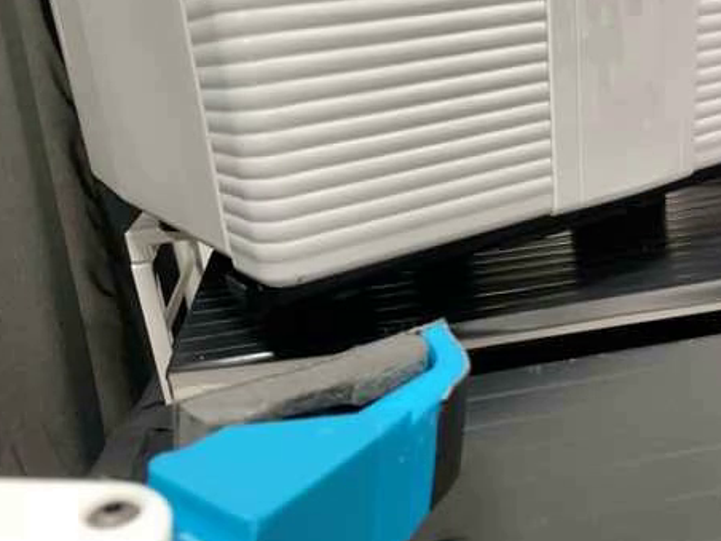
Relative to the camera, is the spot at pixel <606, 500> nearer than the spot at pixel <539, 157>?
Answer: Yes
Can you see whether the bench at <646, 468> or the spot at pixel <329, 241> is farther from the camera?
Answer: The spot at pixel <329, 241>
Tell me the distance between the camera and the spot at pixel <506, 43>. In inches, please.
Answer: About 12.6 inches
The bench at <646, 468> is how far from the spot at pixel <506, 43>? In inches, please.
Answer: About 7.3 inches
Find the depth of the spot at pixel <630, 327>. In inches, please.
Answer: About 14.9 inches
The spot at pixel <82, 519> is how far from the camera? In inches, please.
Answer: About 3.1 inches
